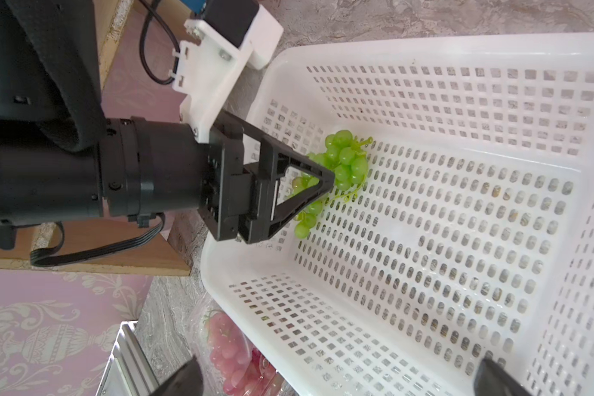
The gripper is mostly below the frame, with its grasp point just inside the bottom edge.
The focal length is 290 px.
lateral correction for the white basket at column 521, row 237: right
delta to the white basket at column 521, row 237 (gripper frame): 15.8 cm right / 4.0 cm down / 15.0 cm forward
